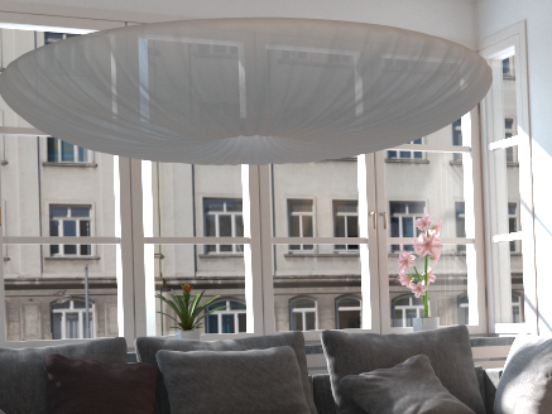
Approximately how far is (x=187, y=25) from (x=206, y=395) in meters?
2.43

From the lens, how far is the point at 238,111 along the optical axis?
9.74 feet

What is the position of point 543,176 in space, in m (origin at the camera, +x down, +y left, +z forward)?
(-0.17, -1.43, 5.91)

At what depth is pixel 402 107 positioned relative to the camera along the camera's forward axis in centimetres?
308

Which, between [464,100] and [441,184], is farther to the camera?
[441,184]

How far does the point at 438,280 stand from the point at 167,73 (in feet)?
172

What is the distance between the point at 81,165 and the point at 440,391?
55488 millimetres

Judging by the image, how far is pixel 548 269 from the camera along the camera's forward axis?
5.84m

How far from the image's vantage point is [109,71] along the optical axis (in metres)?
2.85

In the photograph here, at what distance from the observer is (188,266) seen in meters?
56.2

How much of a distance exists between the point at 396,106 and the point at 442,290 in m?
52.2

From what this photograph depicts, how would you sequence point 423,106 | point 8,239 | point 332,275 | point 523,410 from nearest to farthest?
point 423,106 < point 523,410 < point 8,239 < point 332,275

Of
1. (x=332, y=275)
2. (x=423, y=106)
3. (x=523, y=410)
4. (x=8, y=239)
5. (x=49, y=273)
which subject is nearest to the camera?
(x=423, y=106)

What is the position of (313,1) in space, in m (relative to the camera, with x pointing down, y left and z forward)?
(-1.11, -0.21, 6.19)

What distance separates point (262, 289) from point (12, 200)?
55195 millimetres

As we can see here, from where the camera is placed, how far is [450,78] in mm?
3042

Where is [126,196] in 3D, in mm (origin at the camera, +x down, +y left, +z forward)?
(-50, 744, 5674)

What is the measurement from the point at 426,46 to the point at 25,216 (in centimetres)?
5792

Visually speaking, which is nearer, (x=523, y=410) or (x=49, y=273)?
(x=523, y=410)

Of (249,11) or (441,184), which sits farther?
(441,184)

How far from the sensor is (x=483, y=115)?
6.47m

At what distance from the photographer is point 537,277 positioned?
19.5 ft

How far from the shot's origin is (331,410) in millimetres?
5321
